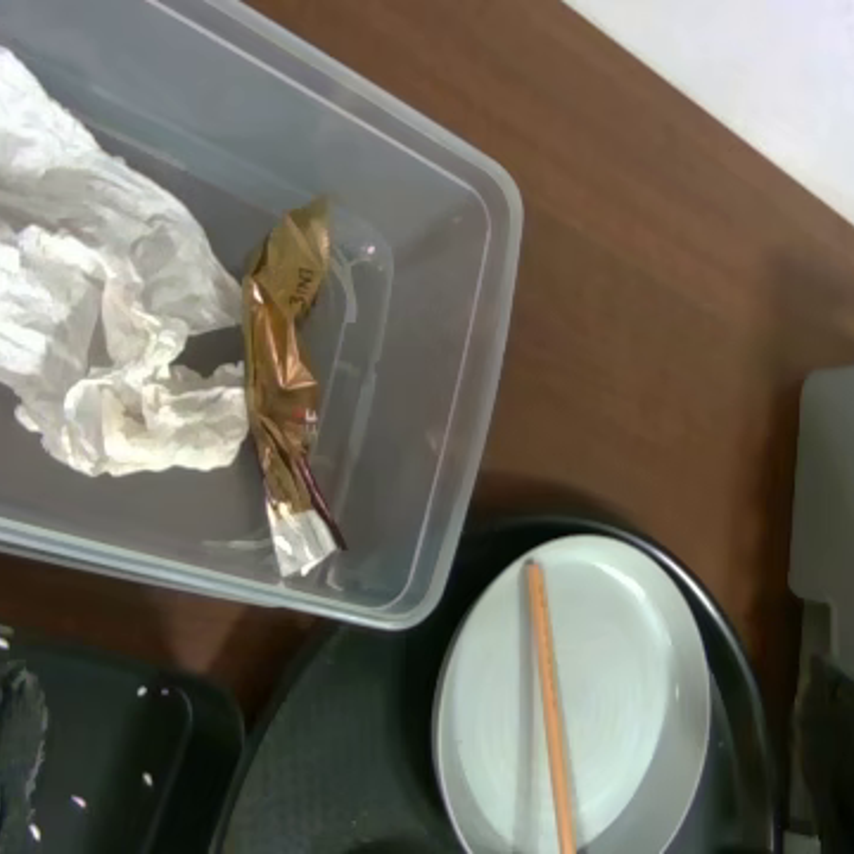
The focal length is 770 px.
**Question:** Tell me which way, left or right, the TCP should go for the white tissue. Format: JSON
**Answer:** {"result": "left"}

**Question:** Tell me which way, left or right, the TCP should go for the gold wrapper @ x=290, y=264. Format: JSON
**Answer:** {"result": "left"}

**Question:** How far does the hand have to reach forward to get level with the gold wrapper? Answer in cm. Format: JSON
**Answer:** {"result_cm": 25.6}

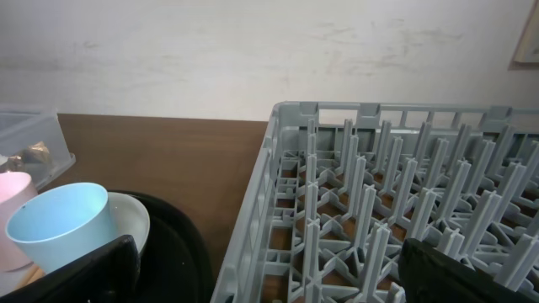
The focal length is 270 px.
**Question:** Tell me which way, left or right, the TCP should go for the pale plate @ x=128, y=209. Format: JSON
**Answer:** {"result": "left"}

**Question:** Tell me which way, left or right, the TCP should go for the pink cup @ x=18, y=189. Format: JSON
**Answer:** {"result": "left"}

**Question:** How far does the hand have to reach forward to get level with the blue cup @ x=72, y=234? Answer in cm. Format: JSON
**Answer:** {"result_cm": 9.4}

